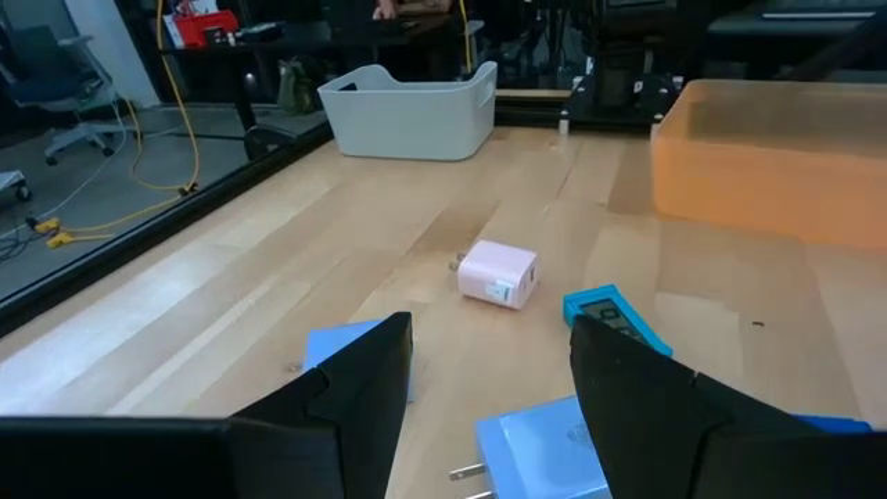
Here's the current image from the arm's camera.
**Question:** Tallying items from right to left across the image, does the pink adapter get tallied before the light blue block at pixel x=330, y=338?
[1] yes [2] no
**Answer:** 1

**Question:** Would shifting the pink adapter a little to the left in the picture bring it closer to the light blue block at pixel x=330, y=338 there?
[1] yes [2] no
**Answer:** 1

